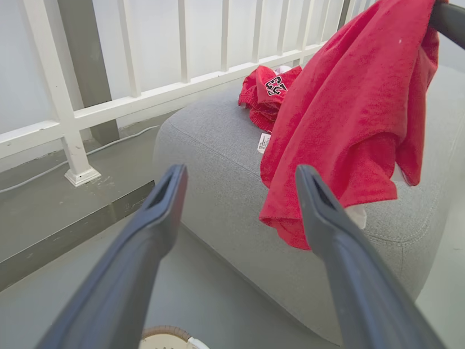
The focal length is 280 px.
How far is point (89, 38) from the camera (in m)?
0.812
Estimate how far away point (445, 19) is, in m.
0.196
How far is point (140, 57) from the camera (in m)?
1.024
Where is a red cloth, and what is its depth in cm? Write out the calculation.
Location: (348, 129)
Endpoints: (284, 106), (424, 127)
Size in pixels = sqrt((424 - 284)**2 + (127 - 106)**2) = 142 px
True size ~ 12.1 cm
Distance from the camera = focal length * true size / size in pixels = 280 * 12.1 / 142 = 23.9 cm
